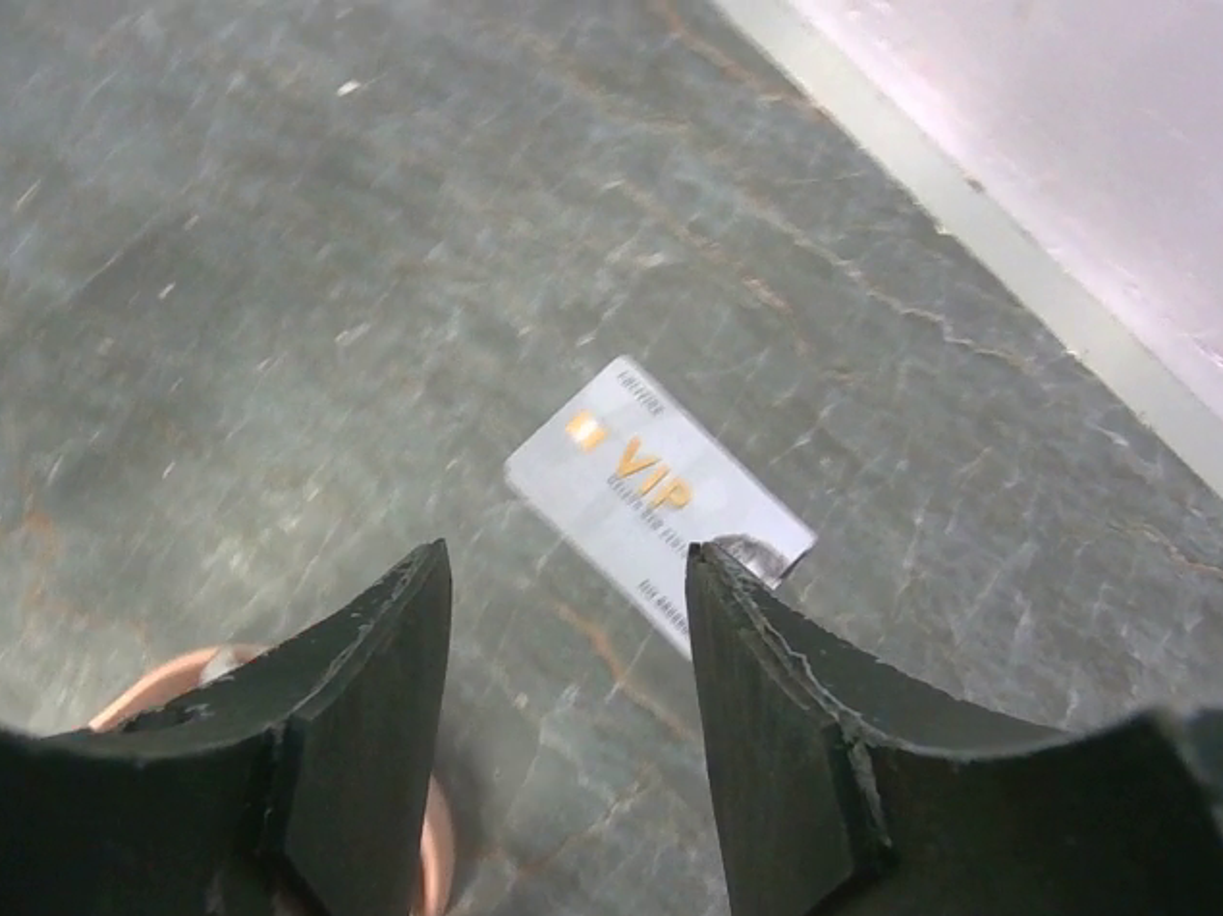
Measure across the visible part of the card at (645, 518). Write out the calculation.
Real size ≈ 5.5 cm
Edges: (597, 568), (719, 444)
Apparent size = √((719 − 597)² + (568 − 444)²) = 174 px
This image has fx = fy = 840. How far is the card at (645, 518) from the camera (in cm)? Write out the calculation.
Distance from the camera = focal length × real size ÷ apparent size = 840 × 5.5 ÷ 174 = 26.6 cm
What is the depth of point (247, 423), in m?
0.273
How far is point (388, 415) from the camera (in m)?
0.272
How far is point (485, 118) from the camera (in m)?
0.295
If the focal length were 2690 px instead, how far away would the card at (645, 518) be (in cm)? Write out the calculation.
Distance from the camera = focal length × real size ÷ apparent size = 2690 × 5.5 ÷ 174 = 85.0 cm
